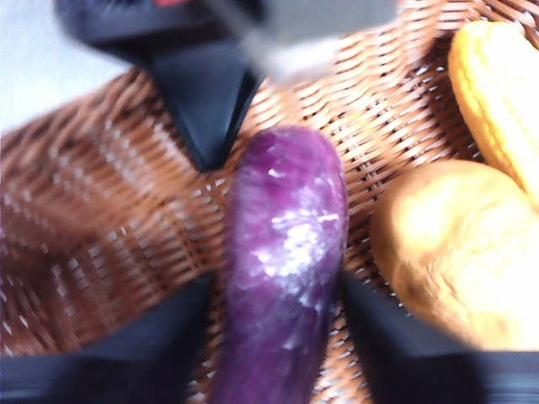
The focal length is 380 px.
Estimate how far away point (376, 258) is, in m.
0.16
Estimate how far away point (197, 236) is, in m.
0.19
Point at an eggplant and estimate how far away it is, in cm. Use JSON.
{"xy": [287, 216], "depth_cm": 9.1}
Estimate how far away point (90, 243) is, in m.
0.19
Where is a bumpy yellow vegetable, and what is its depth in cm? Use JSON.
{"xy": [493, 61], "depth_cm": 16.6}
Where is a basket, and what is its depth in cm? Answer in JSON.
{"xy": [113, 218], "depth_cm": 19.0}
